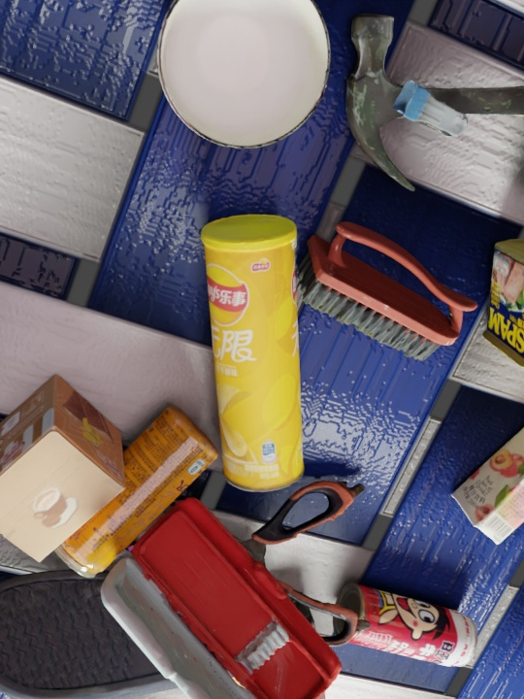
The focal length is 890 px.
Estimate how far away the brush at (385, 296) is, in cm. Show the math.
Edge pixels: (307, 248), (461, 330)
Physical span parallel to the image plane ≈ 13.8 cm
Apparent span = √((461 - 307)² + (330 - 248)²) = 174 px
Distance from the camera = focal length · physical span / apparent span = 890 · 13.8 / 174 = 70.6 cm
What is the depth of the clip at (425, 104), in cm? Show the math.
Edge pixels: (399, 93), (461, 132)
Physical span parallel to the image plane ≈ 5.4 cm
Apparent span = √((461 - 399)² + (132 - 93)²) = 73 px
Distance from the camera = focal length · physical span / apparent span = 890 · 5.4 / 73 = 65.8 cm
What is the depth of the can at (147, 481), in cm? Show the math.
Edge pixels: (62, 561), (196, 427)
Physical span parallel to the image plane ≈ 15.4 cm
Apparent span = √((196 - 62)² + (561 - 427)²) = 190 px
Distance from the camera = focal length · physical span / apparent span = 890 · 15.4 / 190 = 72.1 cm
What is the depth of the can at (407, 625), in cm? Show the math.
Edge pixels: (338, 604), (477, 638)
Physical span parallel to the image plane ≈ 13.6 cm
Apparent span = √((477 - 338)² + (638 - 604)²) = 143 px
Distance from the camera = focal length · physical span / apparent span = 890 · 13.6 / 143 = 84.6 cm
